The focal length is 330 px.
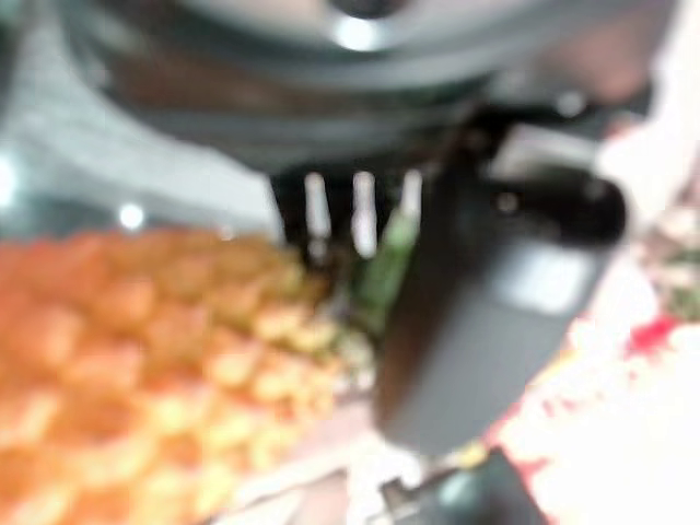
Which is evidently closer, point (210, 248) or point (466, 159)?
point (466, 159)

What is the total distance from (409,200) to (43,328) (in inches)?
4.79

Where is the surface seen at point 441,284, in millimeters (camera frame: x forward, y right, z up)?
(61, 14, -2)

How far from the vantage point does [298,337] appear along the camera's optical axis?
0.349 feet

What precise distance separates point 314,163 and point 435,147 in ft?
0.084

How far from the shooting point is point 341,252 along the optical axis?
5.64 inches

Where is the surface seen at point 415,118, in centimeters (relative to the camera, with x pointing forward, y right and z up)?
(5.3, 0.8, 2.5)

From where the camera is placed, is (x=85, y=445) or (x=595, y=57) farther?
(x=85, y=445)

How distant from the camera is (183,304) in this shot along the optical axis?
0.278 ft

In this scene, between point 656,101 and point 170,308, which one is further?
point 170,308

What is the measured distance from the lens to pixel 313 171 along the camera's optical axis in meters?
0.076

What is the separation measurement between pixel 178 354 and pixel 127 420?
17 millimetres

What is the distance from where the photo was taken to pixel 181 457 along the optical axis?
0.077 metres

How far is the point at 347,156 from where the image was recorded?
0.067m

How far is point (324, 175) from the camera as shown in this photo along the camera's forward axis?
0.256 ft

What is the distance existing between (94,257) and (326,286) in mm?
70

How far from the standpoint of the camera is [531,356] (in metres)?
0.061
